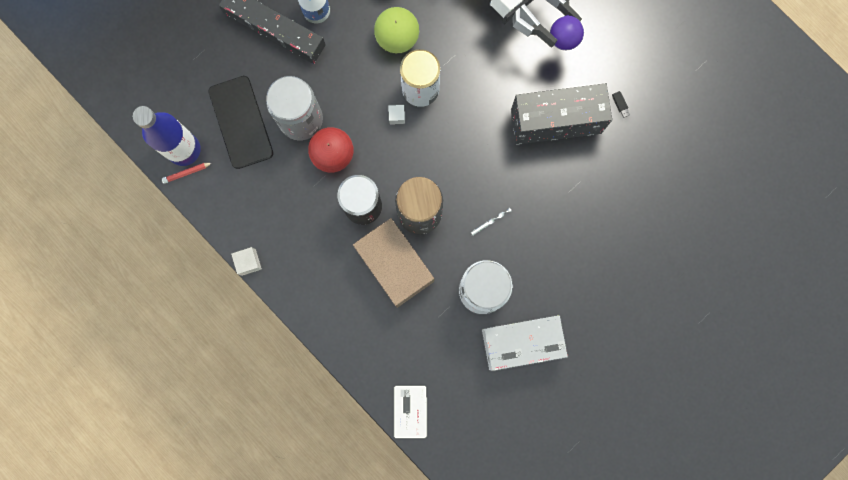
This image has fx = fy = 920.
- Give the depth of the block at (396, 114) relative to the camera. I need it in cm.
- It's 159 centimeters away.
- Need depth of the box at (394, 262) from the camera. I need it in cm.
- Roughly 151 centimeters from the viewpoint.
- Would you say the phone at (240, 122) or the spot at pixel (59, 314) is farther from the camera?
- It would be the spot at pixel (59, 314).
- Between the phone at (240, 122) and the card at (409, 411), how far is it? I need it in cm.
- Looks like 58 centimeters.
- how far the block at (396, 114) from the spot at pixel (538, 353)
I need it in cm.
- Approximately 47 centimeters.
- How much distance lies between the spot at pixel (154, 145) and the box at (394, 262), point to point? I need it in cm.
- Approximately 43 centimeters.
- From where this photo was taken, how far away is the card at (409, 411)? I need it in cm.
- 155 centimeters, roughly.
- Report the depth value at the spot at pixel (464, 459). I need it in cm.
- That's 154 centimeters.
